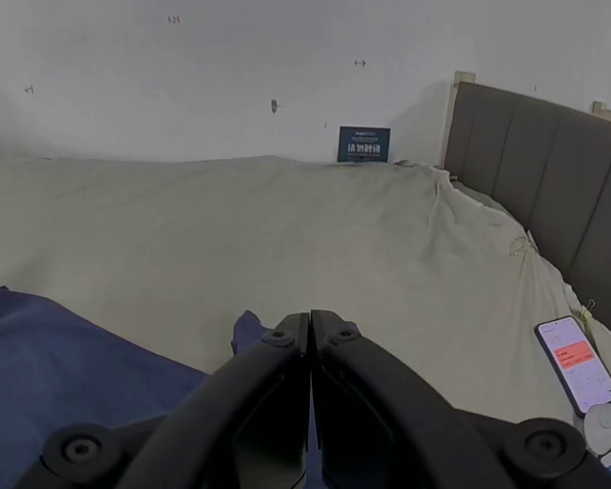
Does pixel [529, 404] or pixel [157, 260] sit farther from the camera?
pixel [157, 260]
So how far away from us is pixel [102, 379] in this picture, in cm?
33.1 cm
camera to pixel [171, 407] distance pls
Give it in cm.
31.9 cm
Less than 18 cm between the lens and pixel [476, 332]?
no
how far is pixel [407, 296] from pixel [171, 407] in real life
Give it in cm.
35.8 cm
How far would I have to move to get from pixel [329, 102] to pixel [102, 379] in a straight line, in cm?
95.7 cm
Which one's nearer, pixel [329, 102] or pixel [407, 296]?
pixel [407, 296]
